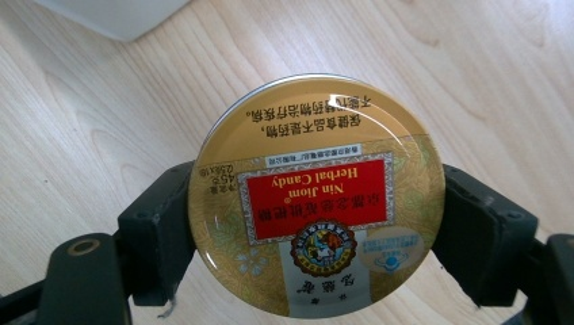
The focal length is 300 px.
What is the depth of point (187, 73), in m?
0.192
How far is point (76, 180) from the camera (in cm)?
19.6
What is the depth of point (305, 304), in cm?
8.2
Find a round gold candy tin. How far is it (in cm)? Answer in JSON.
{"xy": [317, 180], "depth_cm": 7.4}
